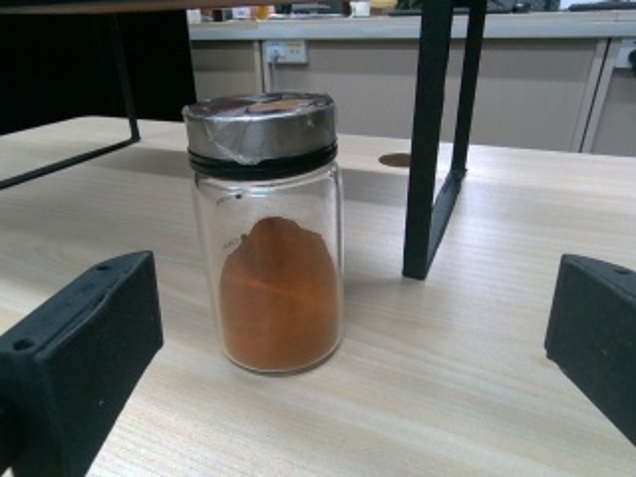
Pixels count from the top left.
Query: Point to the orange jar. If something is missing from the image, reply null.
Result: (275, 247)
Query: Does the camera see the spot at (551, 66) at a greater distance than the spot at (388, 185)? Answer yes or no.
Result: Yes
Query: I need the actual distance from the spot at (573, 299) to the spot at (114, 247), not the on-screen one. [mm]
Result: About 323 mm apart.
